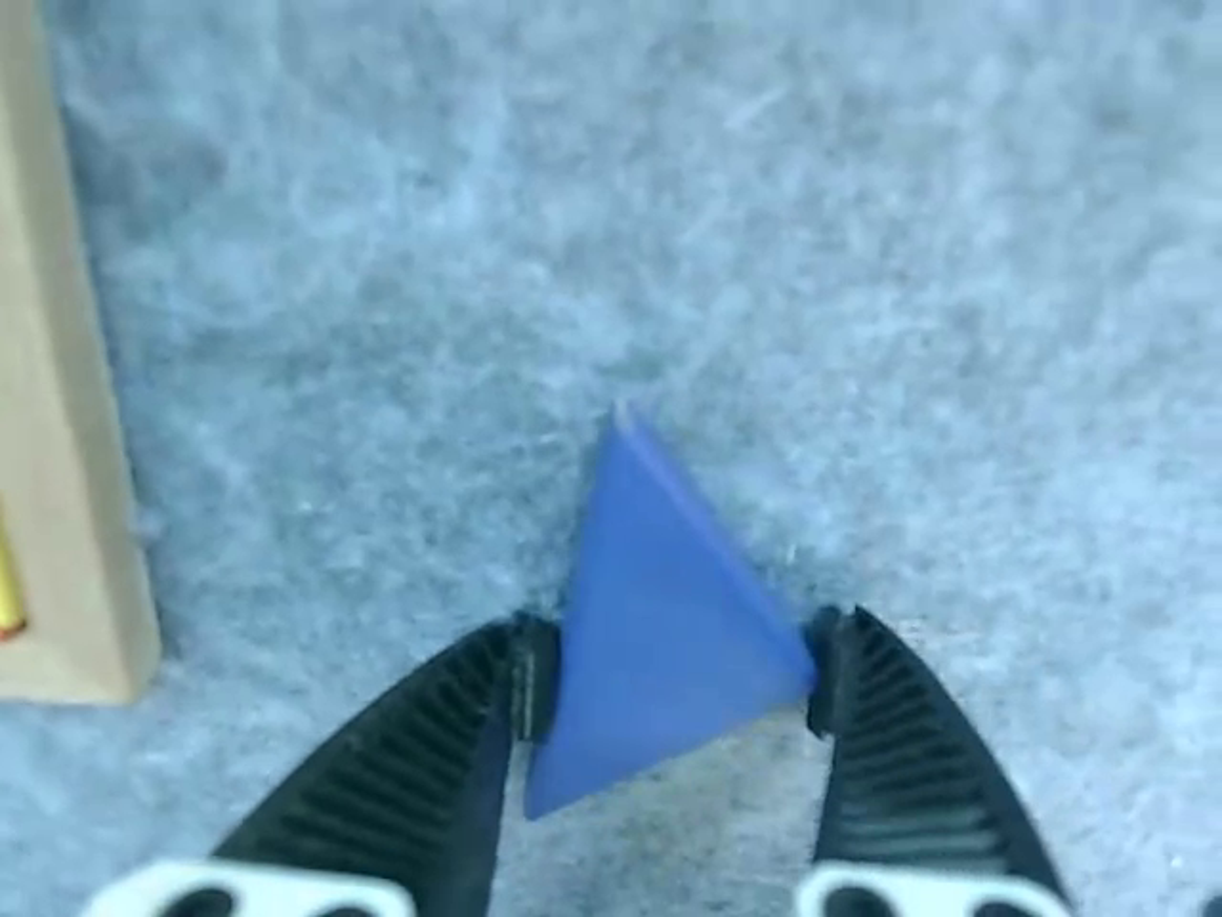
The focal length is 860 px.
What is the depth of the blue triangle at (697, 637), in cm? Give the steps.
Physical size ≈ 3.2 cm
Edges: (565, 610), (812, 662)
Size in pixels = √((812 - 565)² + (662 - 610)²) = 252 px
Distance = focal length · physical size / size in pixels = 860 · 3.2 / 252 = 10.9 cm
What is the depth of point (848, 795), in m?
0.09
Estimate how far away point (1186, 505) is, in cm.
10.8
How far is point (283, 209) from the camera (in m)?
0.09
